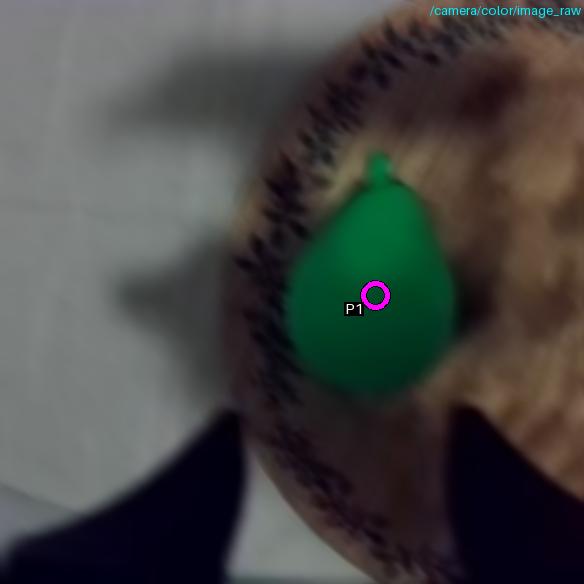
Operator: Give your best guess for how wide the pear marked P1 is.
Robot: 0.062 m, roughly.
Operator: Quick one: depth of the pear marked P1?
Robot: I'd say 0.207 m.
